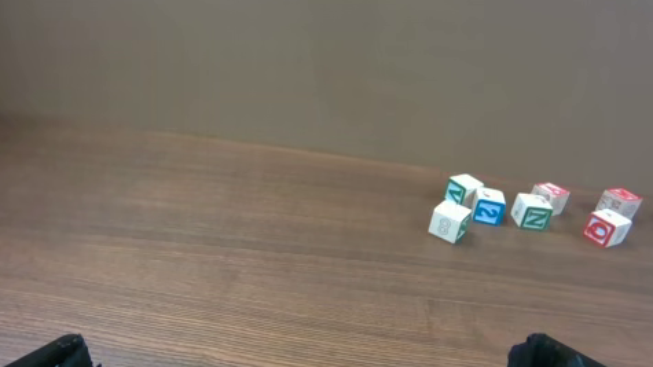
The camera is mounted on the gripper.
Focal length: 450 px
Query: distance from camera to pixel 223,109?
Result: Its depth is about 0.62 m.
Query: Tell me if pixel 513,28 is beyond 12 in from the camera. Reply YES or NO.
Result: YES
